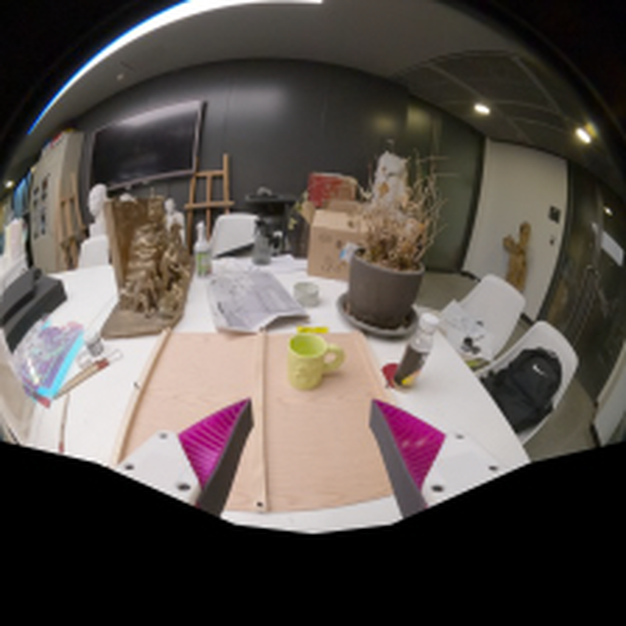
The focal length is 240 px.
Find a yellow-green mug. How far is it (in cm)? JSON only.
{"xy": [308, 367], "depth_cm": 46.5}
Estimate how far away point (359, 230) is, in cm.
89.8
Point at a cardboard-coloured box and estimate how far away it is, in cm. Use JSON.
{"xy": [331, 230], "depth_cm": 91.6}
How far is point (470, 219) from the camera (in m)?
3.216
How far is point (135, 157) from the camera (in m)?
1.593
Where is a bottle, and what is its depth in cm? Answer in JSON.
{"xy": [420, 345], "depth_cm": 45.3}
